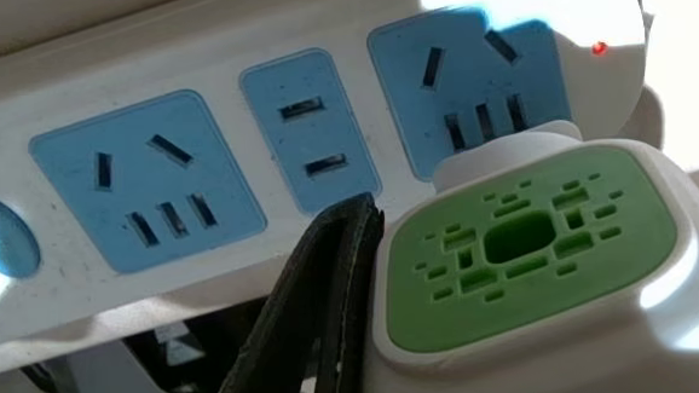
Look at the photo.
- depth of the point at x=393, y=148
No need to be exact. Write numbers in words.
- Seventeen centimetres
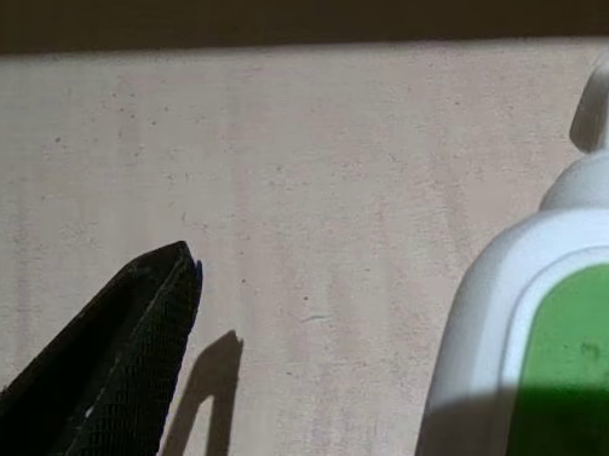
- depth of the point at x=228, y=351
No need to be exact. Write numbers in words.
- Sixteen centimetres
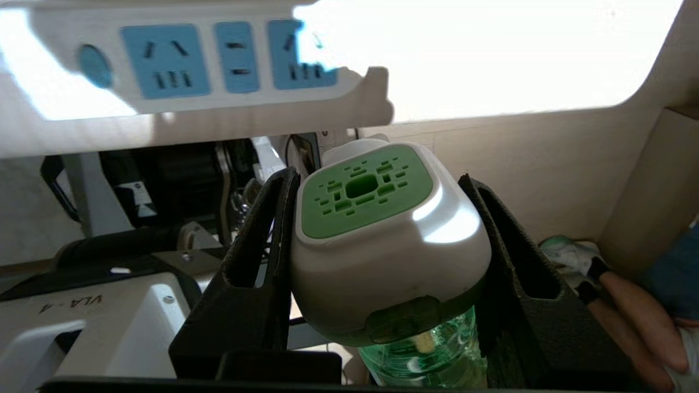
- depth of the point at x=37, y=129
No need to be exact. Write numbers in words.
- Twenty-one centimetres
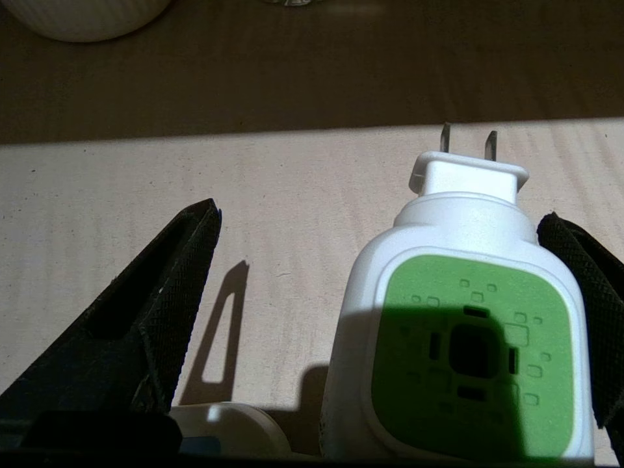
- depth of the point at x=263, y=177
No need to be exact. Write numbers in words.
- Nineteen centimetres
